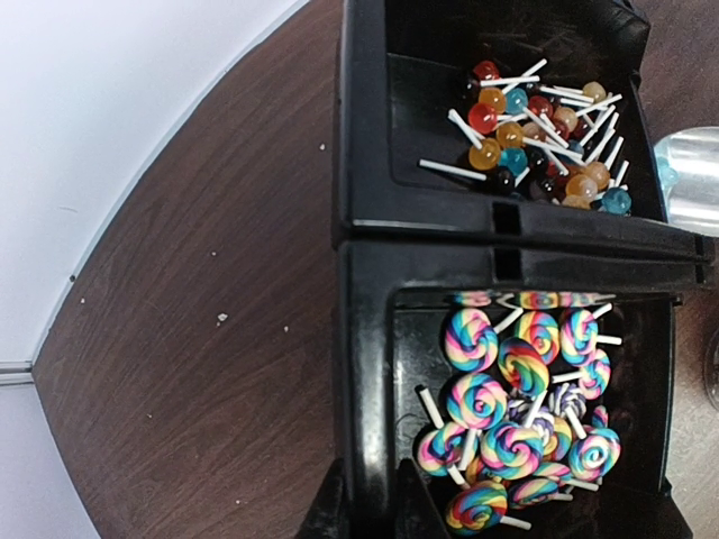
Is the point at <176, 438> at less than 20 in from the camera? yep
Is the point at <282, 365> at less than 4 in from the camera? nope
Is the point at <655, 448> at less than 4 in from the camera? nope
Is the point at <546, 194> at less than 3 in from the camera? nope
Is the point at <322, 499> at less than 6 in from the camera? yep
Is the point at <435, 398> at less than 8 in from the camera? yep
